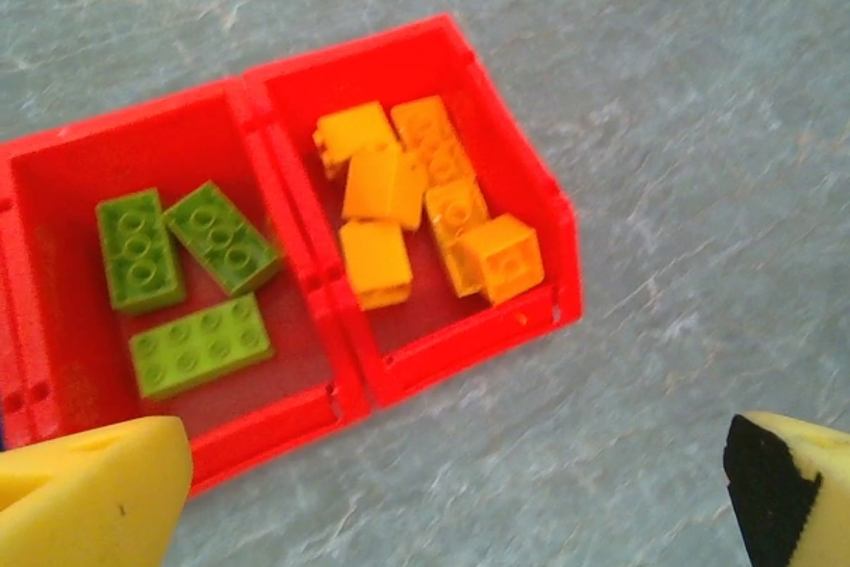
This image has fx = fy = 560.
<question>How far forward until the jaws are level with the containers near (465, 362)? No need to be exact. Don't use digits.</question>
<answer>Fifteen centimetres</answer>
